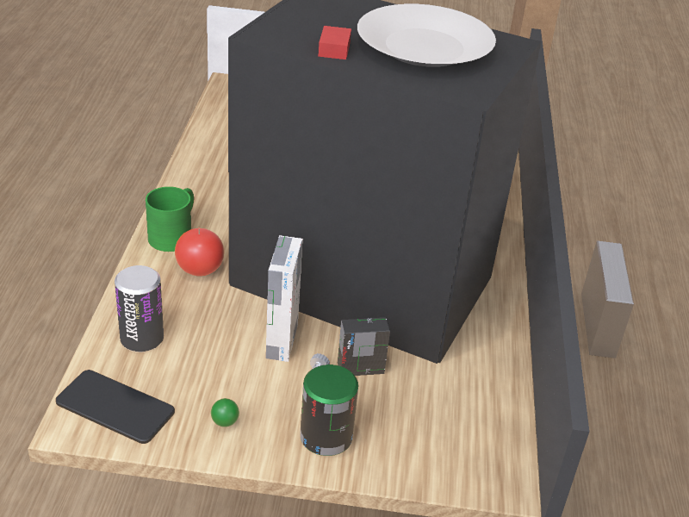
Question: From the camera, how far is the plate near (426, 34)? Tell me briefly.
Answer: About 138 centimeters.

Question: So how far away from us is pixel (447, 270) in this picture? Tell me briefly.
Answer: Roughly 138 centimeters from the viewpoint.

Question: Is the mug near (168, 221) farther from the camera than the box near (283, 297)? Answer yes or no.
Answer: Yes.

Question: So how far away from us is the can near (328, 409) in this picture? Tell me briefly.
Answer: 126 centimeters.

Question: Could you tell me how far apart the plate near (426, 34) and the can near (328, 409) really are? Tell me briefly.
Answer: Best guess: 55 centimeters.

